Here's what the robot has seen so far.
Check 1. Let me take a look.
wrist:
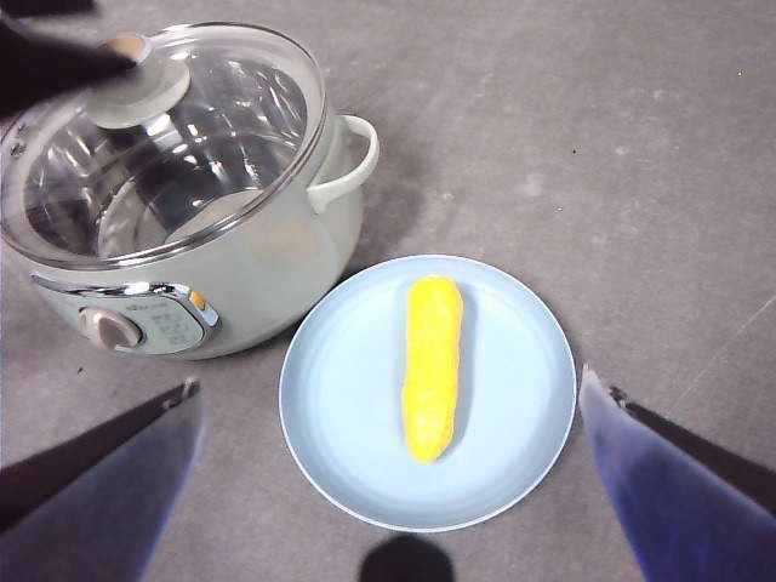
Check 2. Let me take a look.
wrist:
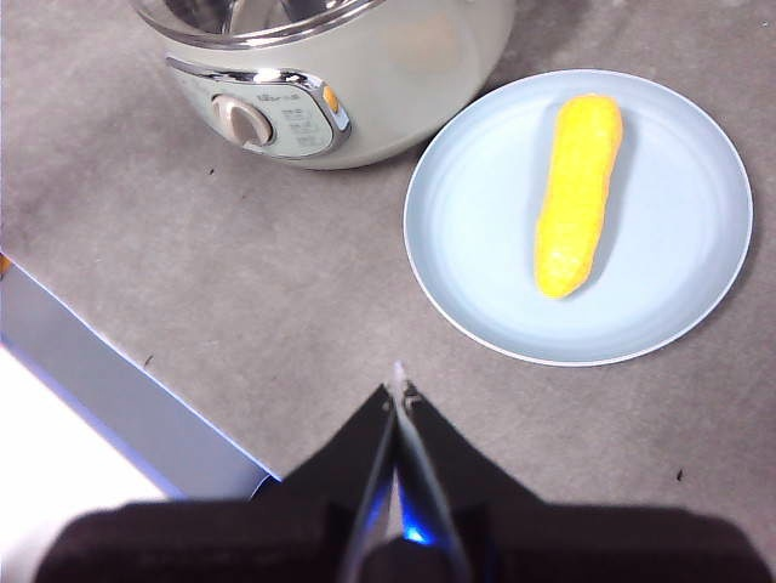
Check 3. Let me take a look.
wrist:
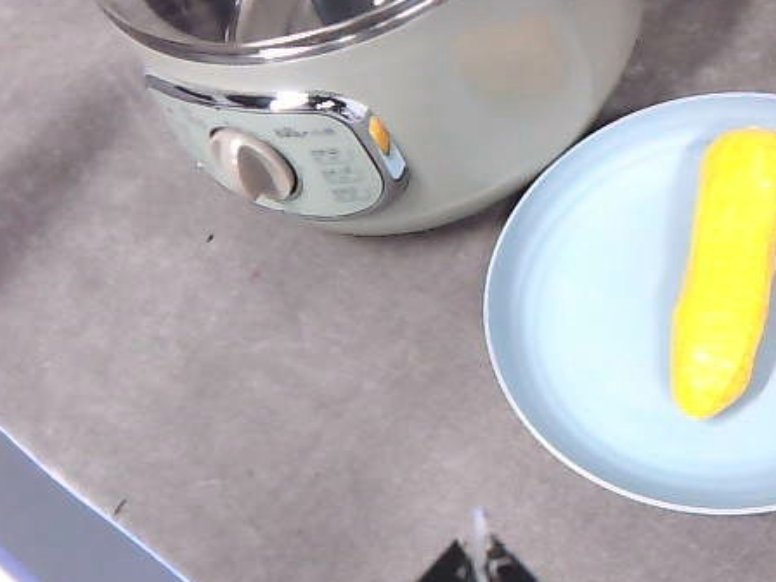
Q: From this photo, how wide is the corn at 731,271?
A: The corn at 731,271: about 35 mm.
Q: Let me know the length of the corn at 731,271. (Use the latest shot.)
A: I make the corn at 731,271 about 128 mm.
